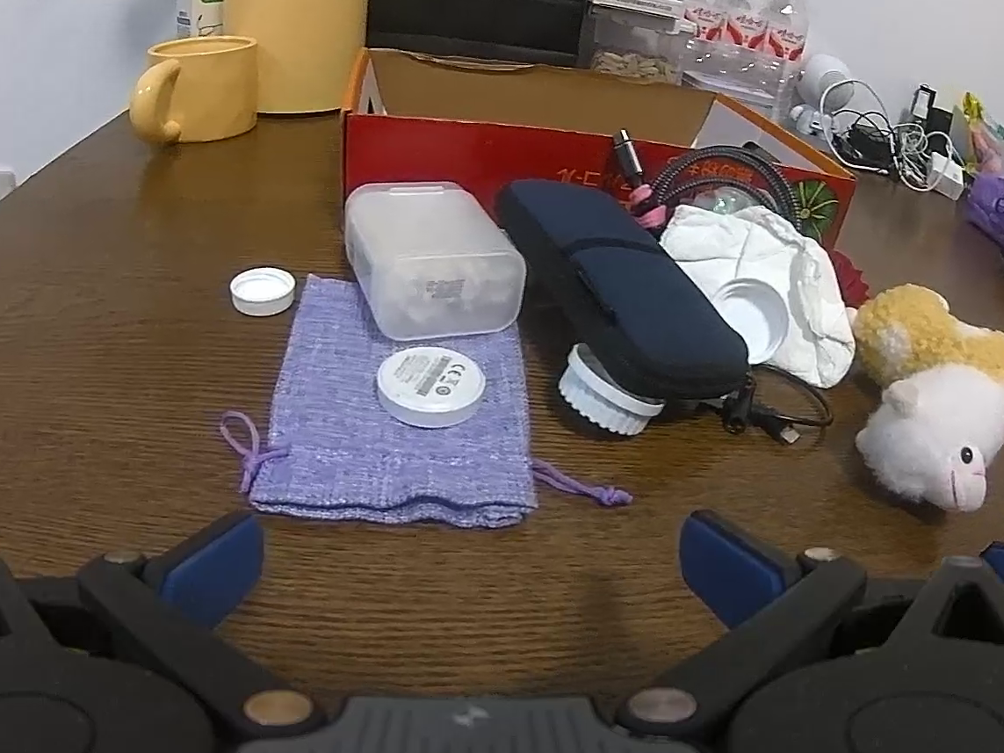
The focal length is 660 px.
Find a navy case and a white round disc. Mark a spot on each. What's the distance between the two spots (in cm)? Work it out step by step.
Navy case: pixel (623, 296), depth ≈ 24.5 cm
White round disc: pixel (434, 386), depth ≈ 24.3 cm
Difference across the image ≈ 7.9 cm
Depth difference = 24.5 - 24.3 = 0.2 cm
Distance = √(difference across the image² + depth difference²) = √(7.9² + 0.2²) = 7.9 cm
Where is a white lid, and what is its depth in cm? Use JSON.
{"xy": [263, 293], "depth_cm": 28.7}
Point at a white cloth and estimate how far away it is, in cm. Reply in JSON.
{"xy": [768, 278], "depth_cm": 30.8}
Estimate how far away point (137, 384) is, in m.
0.241
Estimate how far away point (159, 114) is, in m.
0.439
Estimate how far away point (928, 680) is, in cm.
5.4
